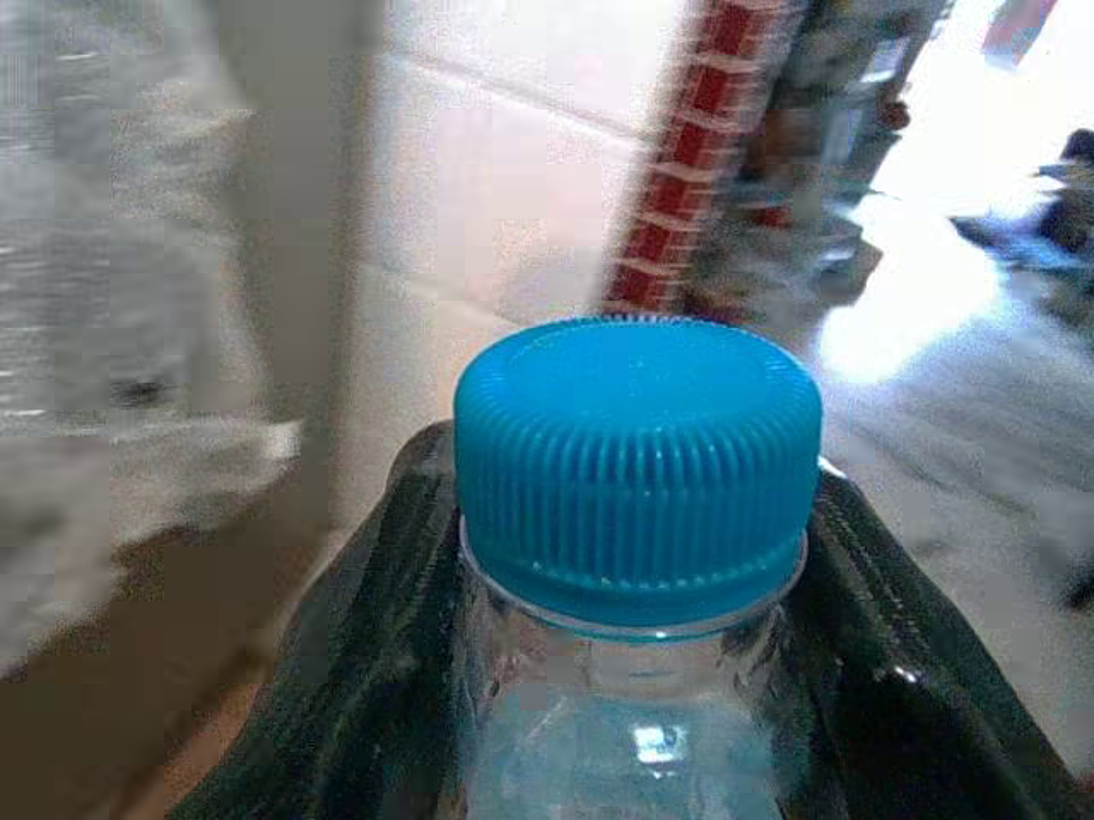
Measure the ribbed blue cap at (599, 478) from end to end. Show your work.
True size: about 3.3 cm
Endpoints: (457, 478), (817, 478)
Size in the image = 817 - 457 = 360 px
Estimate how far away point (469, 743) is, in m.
0.069
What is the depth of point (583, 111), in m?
0.593
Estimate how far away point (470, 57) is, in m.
0.607
